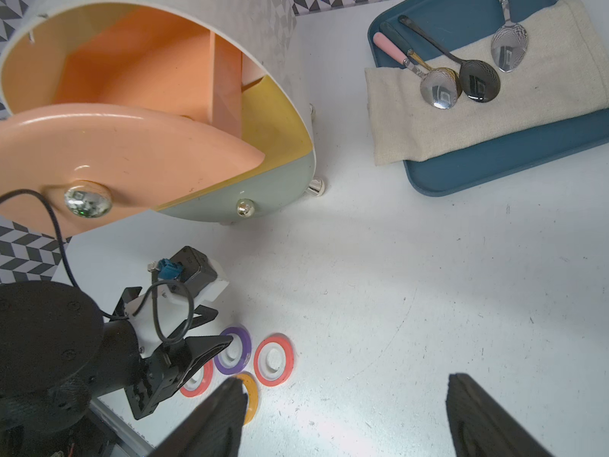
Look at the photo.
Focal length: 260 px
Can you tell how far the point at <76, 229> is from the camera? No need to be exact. 209 mm
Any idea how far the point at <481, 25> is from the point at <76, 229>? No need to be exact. 489 mm
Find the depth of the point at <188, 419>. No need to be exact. 73 mm
